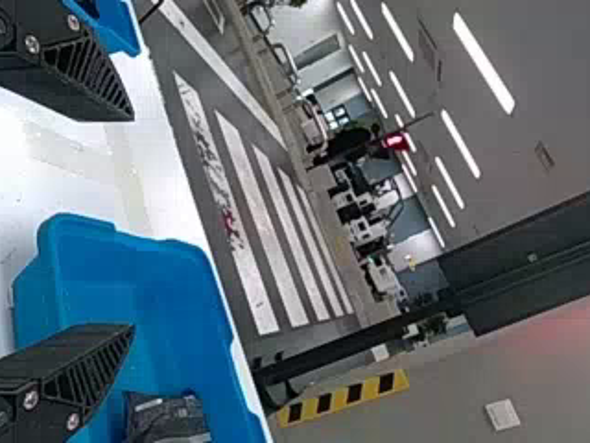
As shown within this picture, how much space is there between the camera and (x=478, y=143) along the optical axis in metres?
5.66

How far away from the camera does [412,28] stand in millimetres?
5806

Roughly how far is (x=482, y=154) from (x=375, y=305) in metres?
3.15

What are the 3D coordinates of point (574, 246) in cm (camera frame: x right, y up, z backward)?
(99.8, -8.9, -147.3)

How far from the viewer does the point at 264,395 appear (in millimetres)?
2339

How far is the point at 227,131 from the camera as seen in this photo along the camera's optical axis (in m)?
4.01

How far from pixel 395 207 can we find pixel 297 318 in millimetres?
6372

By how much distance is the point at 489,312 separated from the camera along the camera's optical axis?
5.144 feet

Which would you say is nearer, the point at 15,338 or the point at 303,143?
the point at 15,338

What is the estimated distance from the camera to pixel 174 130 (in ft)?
9.07

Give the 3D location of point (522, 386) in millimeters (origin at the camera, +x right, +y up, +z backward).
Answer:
(1138, -828, -2052)

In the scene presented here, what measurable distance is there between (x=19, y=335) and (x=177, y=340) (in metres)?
0.19

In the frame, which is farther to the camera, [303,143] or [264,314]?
[303,143]

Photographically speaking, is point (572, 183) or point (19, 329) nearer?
point (19, 329)

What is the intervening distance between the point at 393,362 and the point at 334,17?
7.23 metres

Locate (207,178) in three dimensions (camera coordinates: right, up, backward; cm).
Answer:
(-65.8, 32.5, -297.0)

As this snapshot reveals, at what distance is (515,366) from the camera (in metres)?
2.07

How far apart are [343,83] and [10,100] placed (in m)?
8.25

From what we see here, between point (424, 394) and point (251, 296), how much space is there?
1253 millimetres

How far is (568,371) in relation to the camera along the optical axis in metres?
2.01

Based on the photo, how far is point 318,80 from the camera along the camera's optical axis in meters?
8.13

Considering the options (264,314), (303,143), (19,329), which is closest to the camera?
(19,329)

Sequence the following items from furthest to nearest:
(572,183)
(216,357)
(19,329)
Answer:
1. (572,183)
2. (216,357)
3. (19,329)
